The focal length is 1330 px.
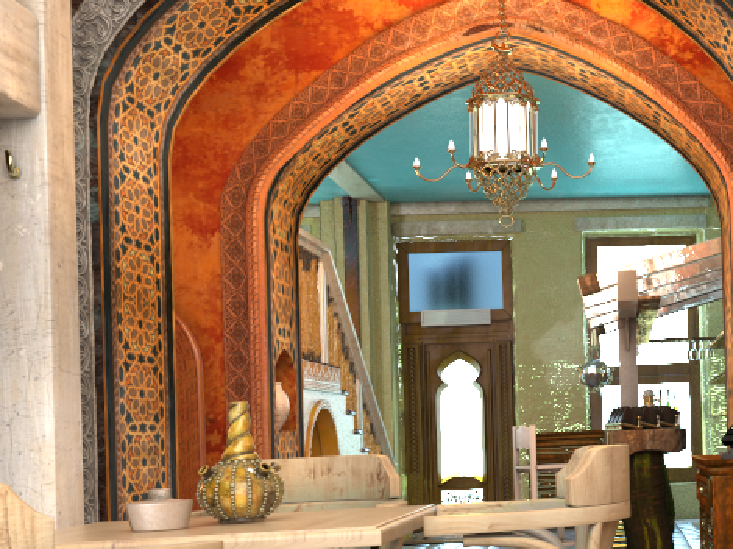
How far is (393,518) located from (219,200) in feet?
24.7

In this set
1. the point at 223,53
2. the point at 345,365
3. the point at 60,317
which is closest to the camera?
the point at 60,317

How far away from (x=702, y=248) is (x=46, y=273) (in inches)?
284

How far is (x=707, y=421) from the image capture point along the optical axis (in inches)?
699

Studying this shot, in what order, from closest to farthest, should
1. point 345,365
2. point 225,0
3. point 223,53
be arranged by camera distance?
1. point 225,0
2. point 223,53
3. point 345,365

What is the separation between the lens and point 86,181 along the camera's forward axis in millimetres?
7691

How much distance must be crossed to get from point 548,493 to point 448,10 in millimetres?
8419

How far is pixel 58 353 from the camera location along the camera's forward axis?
217 inches

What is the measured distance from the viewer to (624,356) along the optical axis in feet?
41.9

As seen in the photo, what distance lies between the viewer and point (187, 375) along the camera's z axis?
10.9m

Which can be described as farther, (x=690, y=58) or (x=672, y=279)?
(x=672, y=279)

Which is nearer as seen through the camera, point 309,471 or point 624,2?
point 309,471

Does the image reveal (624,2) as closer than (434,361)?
Yes

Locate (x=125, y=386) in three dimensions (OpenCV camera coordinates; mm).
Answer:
(-1243, 626, 7949)

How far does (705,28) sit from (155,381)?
3.80 metres

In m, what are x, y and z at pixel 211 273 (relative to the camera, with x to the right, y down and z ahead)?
(-1.11, 0.02, 10.97)

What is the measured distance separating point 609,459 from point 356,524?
0.71 metres

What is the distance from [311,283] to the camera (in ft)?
42.5

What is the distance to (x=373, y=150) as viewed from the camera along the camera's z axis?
50.8 ft

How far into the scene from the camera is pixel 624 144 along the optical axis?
1493 centimetres

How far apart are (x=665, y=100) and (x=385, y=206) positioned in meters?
8.28

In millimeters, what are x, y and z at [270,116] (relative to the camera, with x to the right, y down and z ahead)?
(-690, -1184, 11024)

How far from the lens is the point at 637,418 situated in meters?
11.6
